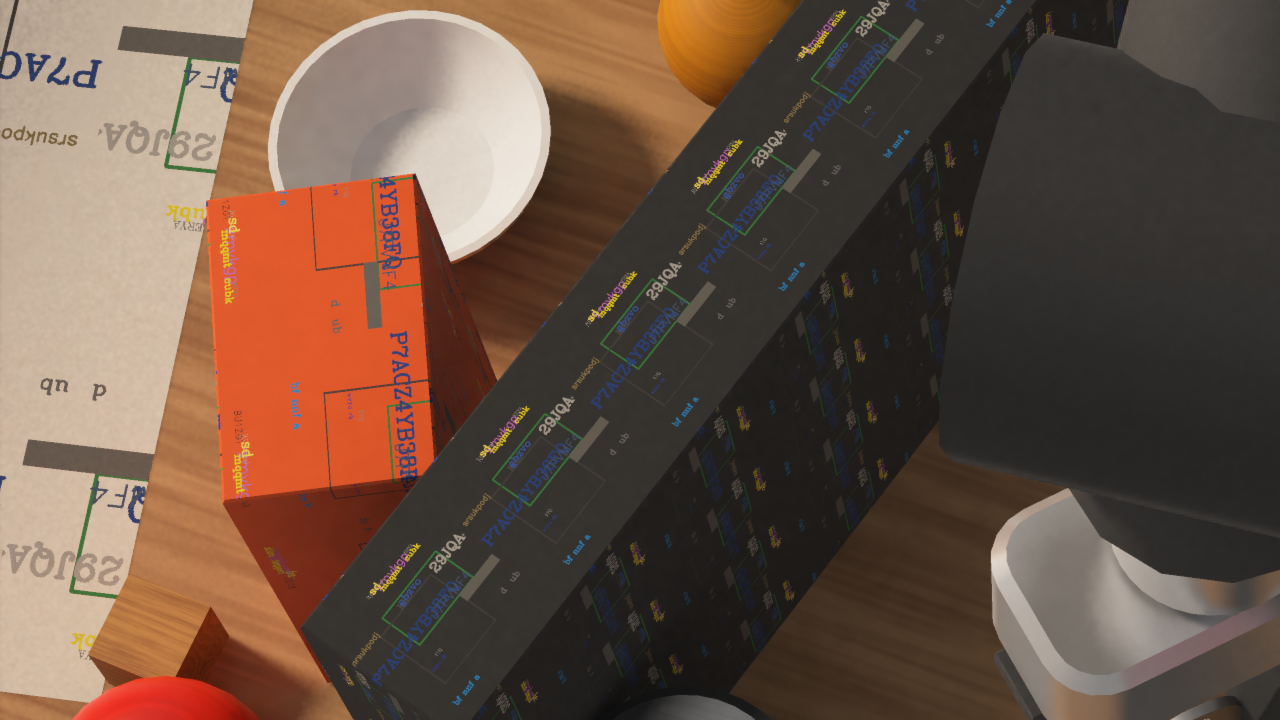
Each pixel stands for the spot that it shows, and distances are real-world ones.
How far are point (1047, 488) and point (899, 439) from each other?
5.3 cm

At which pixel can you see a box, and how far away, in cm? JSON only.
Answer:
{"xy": [332, 369], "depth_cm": 131.2}

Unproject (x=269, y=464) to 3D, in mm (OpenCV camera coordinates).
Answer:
(-107, 30, 1303)

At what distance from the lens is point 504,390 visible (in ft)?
4.188

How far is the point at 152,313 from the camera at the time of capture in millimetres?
1512

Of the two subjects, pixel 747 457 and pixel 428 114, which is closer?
pixel 747 457

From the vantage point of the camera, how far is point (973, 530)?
1.449 metres

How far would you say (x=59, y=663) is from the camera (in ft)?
4.819

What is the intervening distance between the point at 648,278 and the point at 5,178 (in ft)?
1.104

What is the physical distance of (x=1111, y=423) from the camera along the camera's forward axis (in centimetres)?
97.1

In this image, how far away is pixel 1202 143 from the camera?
38.09 inches

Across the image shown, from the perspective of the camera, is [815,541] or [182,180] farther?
[182,180]

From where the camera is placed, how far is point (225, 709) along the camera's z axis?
4.578ft

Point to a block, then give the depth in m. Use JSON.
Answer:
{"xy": [157, 635], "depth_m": 1.437}

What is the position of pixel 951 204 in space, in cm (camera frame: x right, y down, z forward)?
(9.3, -4.6, 134.3)

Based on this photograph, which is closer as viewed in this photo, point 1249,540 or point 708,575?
point 1249,540

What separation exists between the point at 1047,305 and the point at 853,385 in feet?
1.313

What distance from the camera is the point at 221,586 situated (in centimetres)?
147.2

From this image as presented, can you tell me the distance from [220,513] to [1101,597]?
0.454 meters
